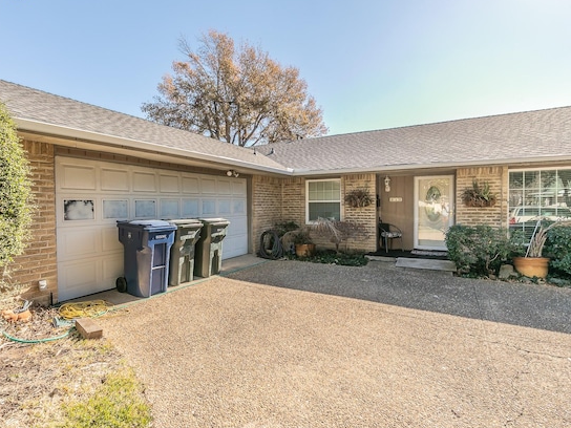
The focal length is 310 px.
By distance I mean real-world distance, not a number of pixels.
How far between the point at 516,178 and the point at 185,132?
8.48 metres

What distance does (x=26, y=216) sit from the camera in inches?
139

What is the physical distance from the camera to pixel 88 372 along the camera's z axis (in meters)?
2.71

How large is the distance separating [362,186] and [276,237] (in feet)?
9.65

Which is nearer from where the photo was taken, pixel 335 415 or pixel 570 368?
pixel 335 415

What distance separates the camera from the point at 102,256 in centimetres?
528

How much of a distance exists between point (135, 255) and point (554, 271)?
8299mm

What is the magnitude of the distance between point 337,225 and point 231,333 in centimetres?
553

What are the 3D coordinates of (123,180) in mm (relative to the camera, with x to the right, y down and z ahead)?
(-3040, -620, 5621)

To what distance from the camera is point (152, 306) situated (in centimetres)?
467

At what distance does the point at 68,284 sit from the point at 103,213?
1284 mm

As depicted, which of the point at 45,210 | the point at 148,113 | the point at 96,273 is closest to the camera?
the point at 45,210

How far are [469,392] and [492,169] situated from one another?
258 inches

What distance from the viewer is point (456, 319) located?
14.2 ft

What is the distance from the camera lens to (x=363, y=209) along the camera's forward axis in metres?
9.20

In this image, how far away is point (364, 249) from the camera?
9229mm

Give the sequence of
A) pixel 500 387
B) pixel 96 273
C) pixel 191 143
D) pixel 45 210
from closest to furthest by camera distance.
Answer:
pixel 500 387
pixel 45 210
pixel 96 273
pixel 191 143

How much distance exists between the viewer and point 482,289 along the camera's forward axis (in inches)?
227

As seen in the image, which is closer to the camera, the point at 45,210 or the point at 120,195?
the point at 45,210

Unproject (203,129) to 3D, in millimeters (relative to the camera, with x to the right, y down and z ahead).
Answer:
(-5927, -6041, 21813)

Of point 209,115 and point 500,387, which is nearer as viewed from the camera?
point 500,387

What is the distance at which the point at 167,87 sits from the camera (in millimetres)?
20657

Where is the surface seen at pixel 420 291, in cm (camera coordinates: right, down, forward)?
(240, 138, 566)
